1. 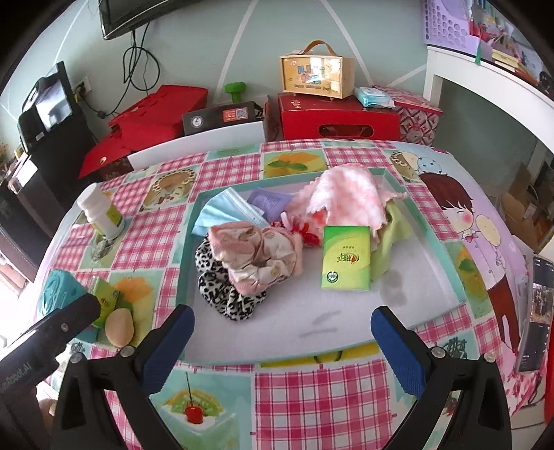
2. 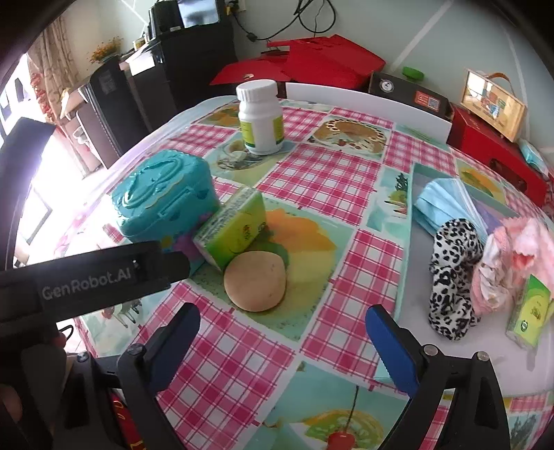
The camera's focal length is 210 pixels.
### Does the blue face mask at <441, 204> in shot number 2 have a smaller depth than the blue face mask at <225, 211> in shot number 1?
yes

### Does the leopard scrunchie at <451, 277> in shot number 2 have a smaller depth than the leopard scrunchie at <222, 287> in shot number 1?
yes

